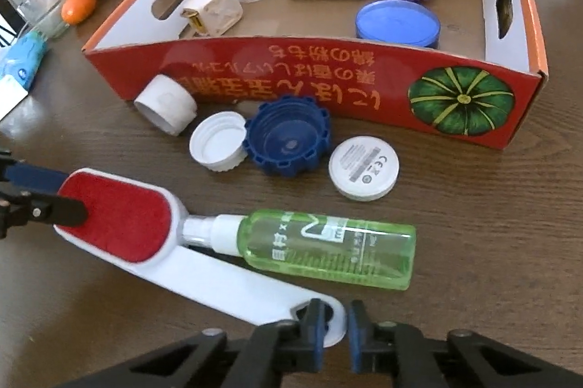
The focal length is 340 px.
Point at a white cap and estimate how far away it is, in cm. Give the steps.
Location: (363, 167)
Endpoints: (329, 168), (399, 168)
Apparent span = 399 − 329 = 70 px
Real span ≈ 4.0 cm
Distance = focal length × real span ÷ apparent span = 340 × 4.0 ÷ 70 = 19.4 cm
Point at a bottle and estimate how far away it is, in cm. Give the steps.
Location: (327, 248)
Endpoints: (294, 275), (301, 213)
Apparent span = √((301 − 294)² + (275 − 213)²) = 62 px
Real span ≈ 3.1 cm
Distance = focal length × real span ÷ apparent span = 340 × 3.1 ÷ 62 = 17.0 cm
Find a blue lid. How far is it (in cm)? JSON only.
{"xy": [393, 21], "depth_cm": 23.0}
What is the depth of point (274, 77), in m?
0.193
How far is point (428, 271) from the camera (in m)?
0.179
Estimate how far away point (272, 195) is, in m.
0.206
